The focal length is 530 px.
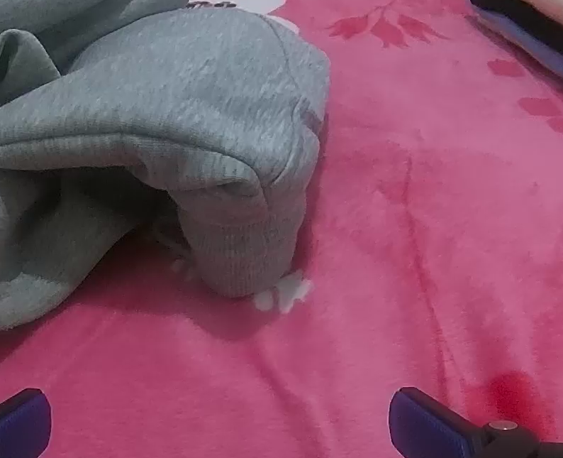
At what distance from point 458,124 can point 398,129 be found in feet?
0.173

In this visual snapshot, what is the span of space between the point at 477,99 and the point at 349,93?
4.32 inches

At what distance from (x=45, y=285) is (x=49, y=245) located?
18mm

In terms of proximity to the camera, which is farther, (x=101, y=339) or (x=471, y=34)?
(x=471, y=34)

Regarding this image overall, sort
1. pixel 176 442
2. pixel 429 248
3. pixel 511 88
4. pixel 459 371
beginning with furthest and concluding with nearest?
1. pixel 511 88
2. pixel 429 248
3. pixel 459 371
4. pixel 176 442

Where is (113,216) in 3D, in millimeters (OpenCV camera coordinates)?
(-74, -6, 225)

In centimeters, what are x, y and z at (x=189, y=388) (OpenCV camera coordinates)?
(-3.4, 5.9, 19.0)

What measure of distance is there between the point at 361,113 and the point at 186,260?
0.184m

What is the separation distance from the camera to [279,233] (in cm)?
21.2

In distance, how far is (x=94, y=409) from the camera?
7.06 inches

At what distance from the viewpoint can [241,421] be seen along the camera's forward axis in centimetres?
18.0

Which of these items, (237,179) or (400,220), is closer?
(237,179)

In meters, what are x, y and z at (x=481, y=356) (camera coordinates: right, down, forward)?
(0.084, 0.051, 0.206)

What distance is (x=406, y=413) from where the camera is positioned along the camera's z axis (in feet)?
0.398

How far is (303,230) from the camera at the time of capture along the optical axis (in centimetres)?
25.6

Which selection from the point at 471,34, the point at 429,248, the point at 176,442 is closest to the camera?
the point at 176,442

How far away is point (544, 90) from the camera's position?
1.453 feet

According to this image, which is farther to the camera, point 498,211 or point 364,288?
point 498,211

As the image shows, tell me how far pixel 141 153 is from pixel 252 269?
69 millimetres

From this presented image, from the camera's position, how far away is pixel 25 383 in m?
0.184

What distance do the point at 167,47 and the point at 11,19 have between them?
0.082 meters

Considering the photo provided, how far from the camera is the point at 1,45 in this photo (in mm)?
197

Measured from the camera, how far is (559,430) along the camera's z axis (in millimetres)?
181
